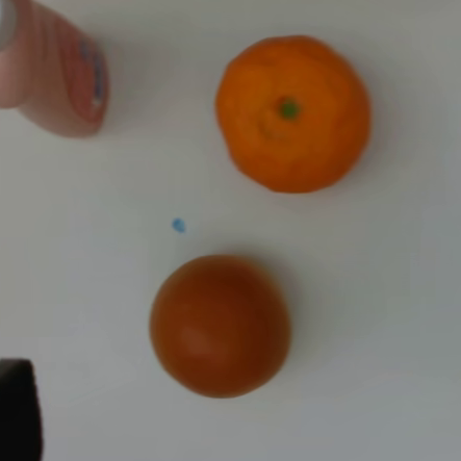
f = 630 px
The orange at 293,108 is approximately 7.1 centimetres in width.
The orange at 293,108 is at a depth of 27.6 centimetres.
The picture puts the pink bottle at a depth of 25.0 centimetres.
